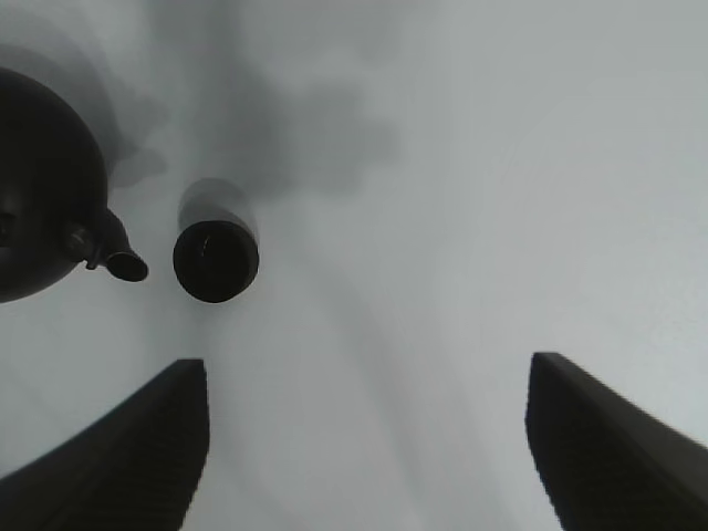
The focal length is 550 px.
Prompt: The point at (299, 58) to the teacup located at (216, 260), how far, in cm? Tell me briefly.
Response: It comes to 13.5 centimetres.

Prompt: Checking: how far is the point at (493, 132) from my camera right now, in cm? Tell me briefly.
Response: The point at (493, 132) sits about 33.0 centimetres away.

Prompt: Give the depth of the teacup located at (216, 260) relative to the camera. (in cm) Tell me briefly.
Response: The depth is 34.9 centimetres.

Prompt: What's the depth to the point at (589, 341), in cm? Tell me briefly.
Response: It's roughly 34.1 centimetres from the lens.

Prompt: Could you estimate how far the point at (391, 368) is from the camera, in cm? Tell me briefly.
Response: 36.2 centimetres from the camera.

Prompt: Distance of the point at (419, 312) from the lens, in cm? Tell me briefly.
Response: I'd estimate 35.3 centimetres.

